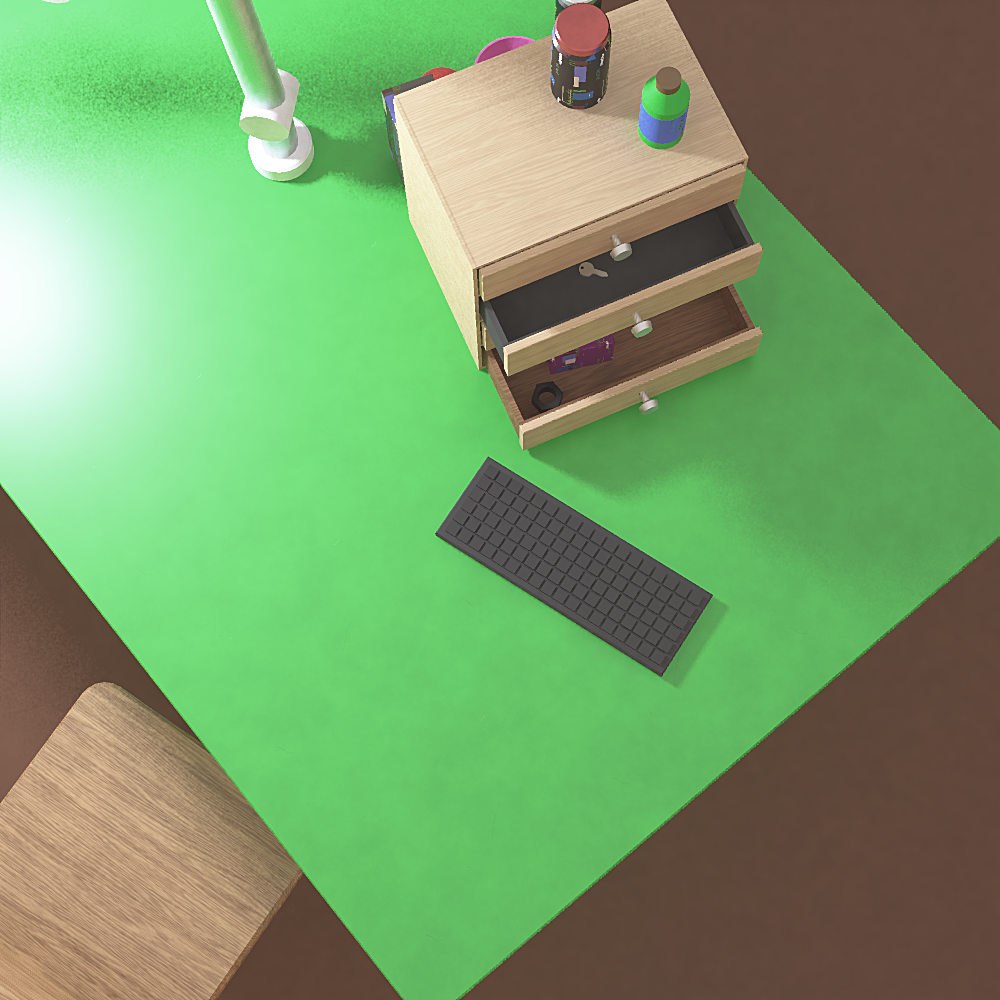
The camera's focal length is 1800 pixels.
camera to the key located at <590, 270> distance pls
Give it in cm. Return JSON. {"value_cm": 234}
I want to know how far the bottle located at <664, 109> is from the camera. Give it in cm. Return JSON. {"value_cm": 212}
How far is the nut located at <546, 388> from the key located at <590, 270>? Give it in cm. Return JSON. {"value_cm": 20}
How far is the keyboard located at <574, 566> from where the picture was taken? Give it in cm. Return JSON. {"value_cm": 240}
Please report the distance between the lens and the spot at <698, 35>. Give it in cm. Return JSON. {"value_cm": 359}
